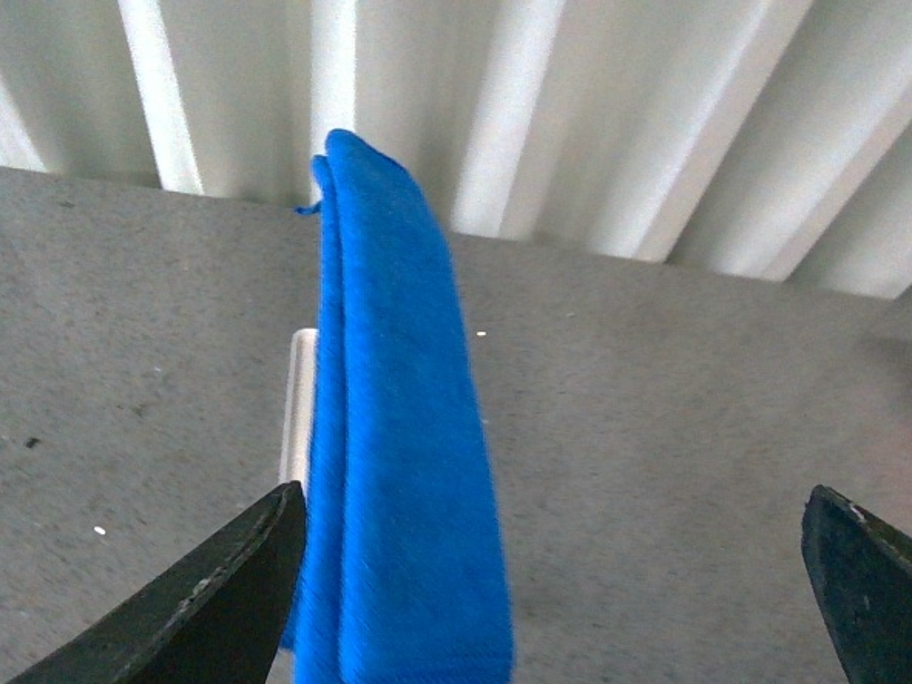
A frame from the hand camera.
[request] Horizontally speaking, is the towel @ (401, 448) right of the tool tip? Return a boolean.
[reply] False
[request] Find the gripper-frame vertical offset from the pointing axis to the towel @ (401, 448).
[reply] 9.9 cm down.
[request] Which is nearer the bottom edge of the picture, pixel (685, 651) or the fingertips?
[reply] Pixel (685, 651).
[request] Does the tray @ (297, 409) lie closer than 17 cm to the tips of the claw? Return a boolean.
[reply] False
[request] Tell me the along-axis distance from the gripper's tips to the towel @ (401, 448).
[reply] Around 15.2 cm.
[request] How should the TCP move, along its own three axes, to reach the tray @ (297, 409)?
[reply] 15.3 cm left, 17.5 cm down, 30.3 cm forward.
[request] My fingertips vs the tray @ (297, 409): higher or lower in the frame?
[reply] Lower.
